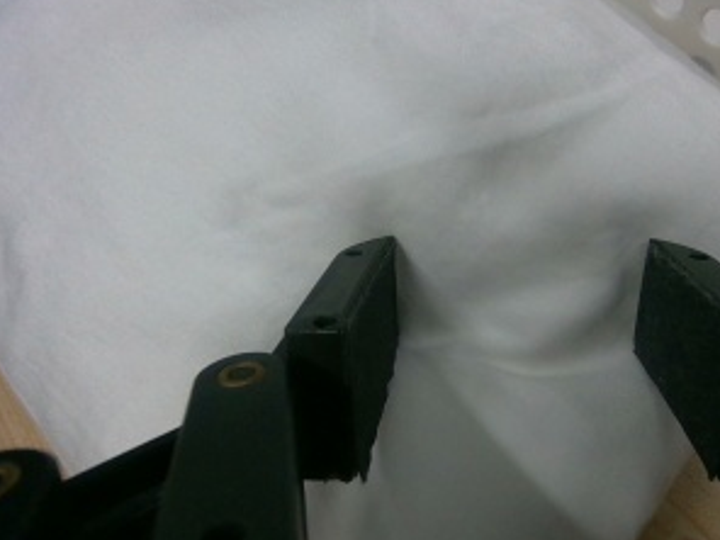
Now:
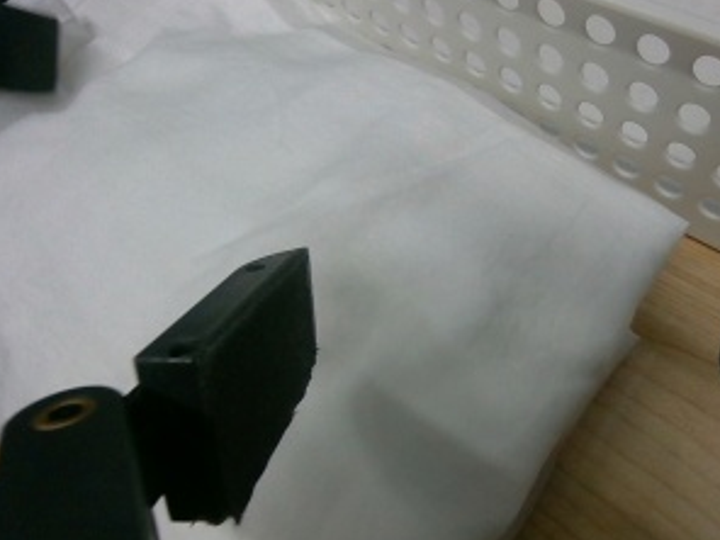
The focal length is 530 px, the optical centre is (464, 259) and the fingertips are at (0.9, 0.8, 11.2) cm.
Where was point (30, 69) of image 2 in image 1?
out of view
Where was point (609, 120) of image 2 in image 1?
out of view
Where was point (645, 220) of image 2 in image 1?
out of view
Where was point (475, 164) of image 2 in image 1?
[622, 104]
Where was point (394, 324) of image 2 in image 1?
[503, 309]
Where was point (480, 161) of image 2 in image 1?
[628, 101]
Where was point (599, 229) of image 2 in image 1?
out of view
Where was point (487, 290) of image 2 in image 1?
[615, 280]
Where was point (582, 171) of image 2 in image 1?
out of view
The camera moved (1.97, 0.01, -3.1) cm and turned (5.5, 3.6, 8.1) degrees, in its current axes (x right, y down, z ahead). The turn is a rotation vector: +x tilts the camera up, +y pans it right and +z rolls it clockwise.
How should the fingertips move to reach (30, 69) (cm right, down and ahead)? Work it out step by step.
Match in image 1: out of view, so can't triangulate
Estimated depth ≈ 21.5 cm
Right of the camera ≈ -17.8 cm
Down from the camera ≈ -7.8 cm
Offset = (right, down, depth) - fingertips = (-17.8, -7.8, 21.5) - (0.9, 0.8, 11.2) = (-18.7, -8.6, 10.3) cm
Between the fingers? no
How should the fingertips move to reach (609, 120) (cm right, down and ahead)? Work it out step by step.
Match in image 1: out of view, so can't triangulate
Estimated depth ≈ 16.2 cm
Right of the camera = (x - centre x) · depth / focal length = (609 - 464) · 16.2 / 530 = 4.4 cm
Down from the camera = (y - centre y) · depth / focal length = (120 - 259) · 16.2 / 530 = -4.2 cm
Offset = (right, down, depth) - fingertips = (4.4, -4.2, 16.2) - (0.9, 0.8, 11.2) = (3.5, -5.0, 5.0) cm
Between the fingers? no
